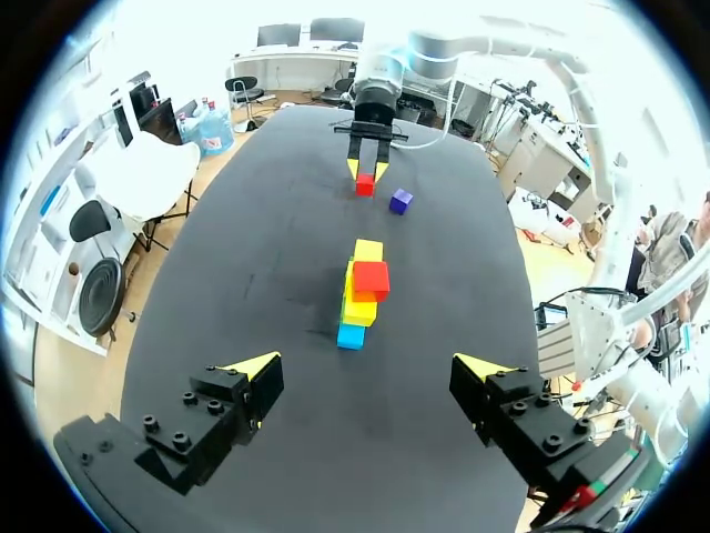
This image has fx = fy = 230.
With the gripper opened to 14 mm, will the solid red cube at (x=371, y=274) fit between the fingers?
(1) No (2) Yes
(1)
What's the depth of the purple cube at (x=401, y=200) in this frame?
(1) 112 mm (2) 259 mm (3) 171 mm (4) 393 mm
(4)
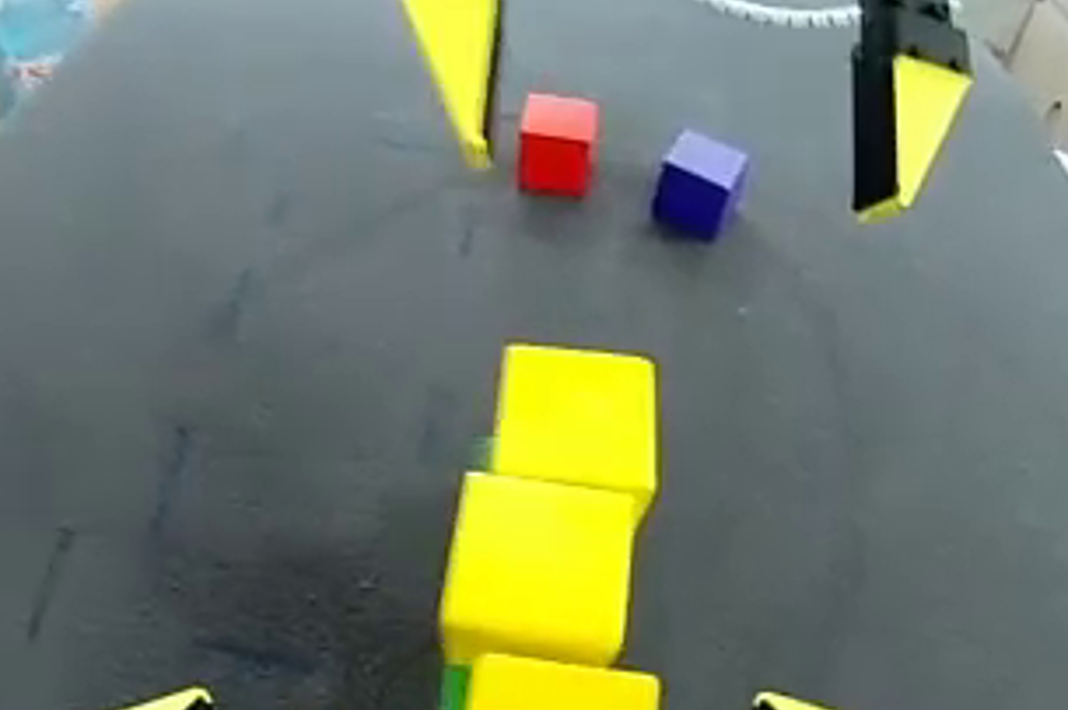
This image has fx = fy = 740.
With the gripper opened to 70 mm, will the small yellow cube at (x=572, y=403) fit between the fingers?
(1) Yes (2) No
(1)
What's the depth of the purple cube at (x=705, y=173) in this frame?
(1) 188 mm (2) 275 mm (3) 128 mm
(2)
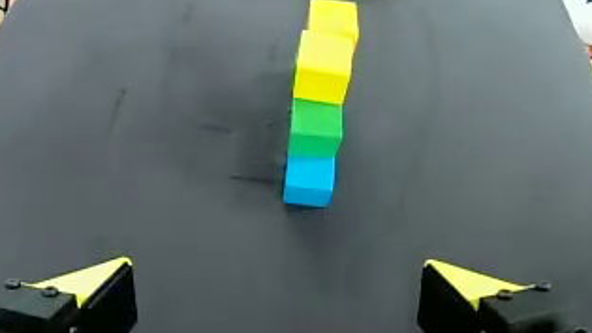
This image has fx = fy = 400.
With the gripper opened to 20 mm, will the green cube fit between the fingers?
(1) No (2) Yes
(1)
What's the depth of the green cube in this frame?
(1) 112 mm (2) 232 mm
(2)
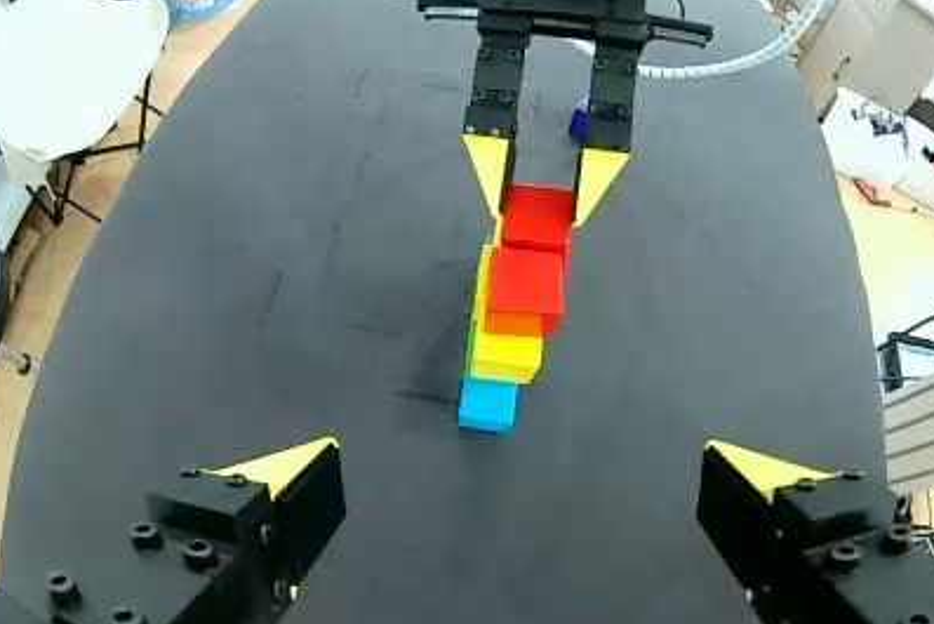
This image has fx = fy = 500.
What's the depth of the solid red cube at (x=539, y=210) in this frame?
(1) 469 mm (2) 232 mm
(2)
